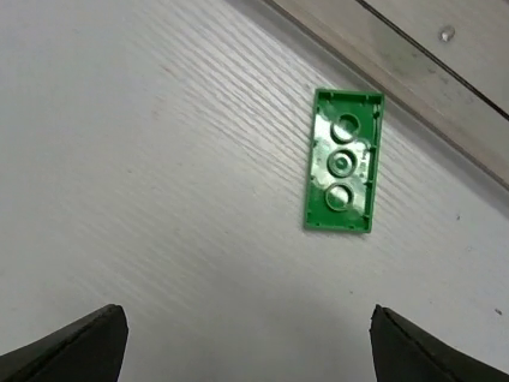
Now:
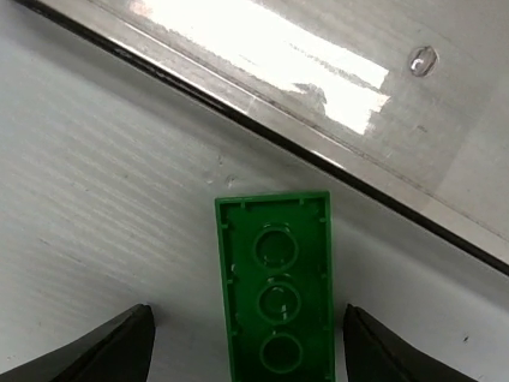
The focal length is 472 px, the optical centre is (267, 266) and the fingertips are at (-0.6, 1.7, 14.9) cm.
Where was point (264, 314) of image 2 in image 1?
[332, 169]
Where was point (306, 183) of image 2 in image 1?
[370, 91]
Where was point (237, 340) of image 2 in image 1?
[311, 183]
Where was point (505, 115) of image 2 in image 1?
[495, 75]
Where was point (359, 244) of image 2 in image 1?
[397, 140]
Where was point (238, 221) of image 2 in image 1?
[326, 107]
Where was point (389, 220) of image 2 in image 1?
[415, 127]
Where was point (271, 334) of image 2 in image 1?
[334, 183]
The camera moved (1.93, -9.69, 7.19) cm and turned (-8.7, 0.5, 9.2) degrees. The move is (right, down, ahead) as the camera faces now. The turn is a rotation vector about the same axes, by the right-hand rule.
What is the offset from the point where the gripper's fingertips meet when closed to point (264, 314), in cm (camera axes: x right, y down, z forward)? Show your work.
In image 1: (332, 169)
Lens distortion: small
With the camera's turn undone = (332, 169) rotated by (8.7, -0.5, -9.2) degrees = (308, 82)
Shift in y = 82 - 314 = -232 px
Pixels from centre = 82 - 266 = -184 px
Depth = (focal length * move down - pixels from centre * move ahead) / shift = (472 * (-9.69) - (-184) * 7.19) / (-232) = (-4573.68 - (-1322.96)) / (-232) = -3250.72 / (-232) = 14.0 cm
Right of the camera = (x - centre x) * depth / focal length = (264 - 267) * 14.0 / 472 = -0.1 cm
Down from the camera = (y - centre y) * depth / focal length = (314 - 266) * 14.0 / 472 = 1.4 cm
From the fingertips = (right, down, depth) - fingertips = (-0.1, 1.4, 14.0) - (-0.6, 1.7, 14.9) = (0.5, -0.3, -0.9) cm
If I closed now, would that point be between the fingertips? yes
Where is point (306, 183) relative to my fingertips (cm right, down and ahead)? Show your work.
In image 1: (370, 91)
Lens distortion: small
With the camera's turn undone = (370, 91) rotated by (8.7, -0.5, -9.2) degrees = (336, -11)
Shift in y = -11 - 183 = -194 px
Pixels from centre = -11 - 266 = -277 px
Depth = (focal length * move down - pixels from centre * move ahead) / shift = (472 * (-9.69) - (-277) * 7.19) / (-194) = (-4573.68 - (-1991.63)) / (-194) = -2582.05 / (-194) = 13.3 cm
Right of the camera = (x - centre x) * depth / focal length = (306 - 267) * 13.3 / 472 = 1.1 cm
Down from the camera = (y - centre y) * depth / focal length = (183 - 266) * 13.3 / 472 = -2.3 cm
From the fingertips = (right, down, depth) - fingertips = (1.1, -2.3, 13.3) - (-0.6, 1.7, 14.9) = (1.7, -4.0, -1.6) cm
If I closed now, would that point be between the fingertips? no
